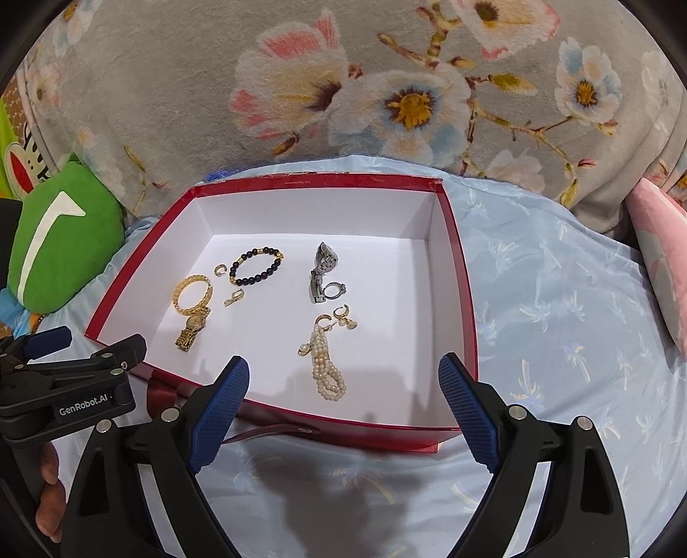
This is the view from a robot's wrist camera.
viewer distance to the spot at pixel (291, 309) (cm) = 28
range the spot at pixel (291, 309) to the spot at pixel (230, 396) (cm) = 19
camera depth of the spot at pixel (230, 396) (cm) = 9
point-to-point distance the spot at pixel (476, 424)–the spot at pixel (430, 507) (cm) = 14
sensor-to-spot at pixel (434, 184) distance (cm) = 26
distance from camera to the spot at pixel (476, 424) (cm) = 7
